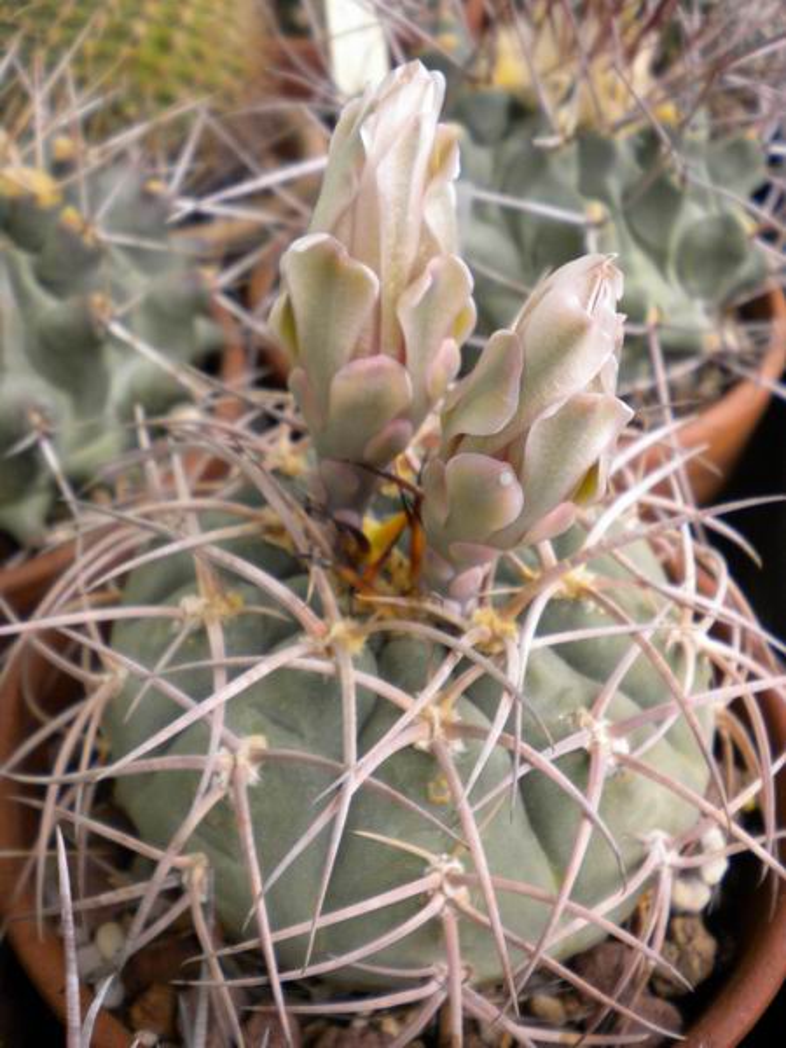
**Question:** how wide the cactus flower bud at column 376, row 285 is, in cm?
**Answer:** It measures about 2.1cm.

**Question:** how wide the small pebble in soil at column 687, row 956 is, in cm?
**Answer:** Close to 0.7cm.

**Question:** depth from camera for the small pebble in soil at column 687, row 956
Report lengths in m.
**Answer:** The camera is 0.251m from the small pebble in soil at column 687, row 956.

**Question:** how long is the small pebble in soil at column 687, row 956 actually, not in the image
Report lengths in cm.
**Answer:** Maybe 1.1cm.

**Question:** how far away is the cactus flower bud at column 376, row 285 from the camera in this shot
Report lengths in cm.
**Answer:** It's roughly 19.9cm from the lens.

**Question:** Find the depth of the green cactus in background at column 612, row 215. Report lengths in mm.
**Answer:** Looks like 320mm.

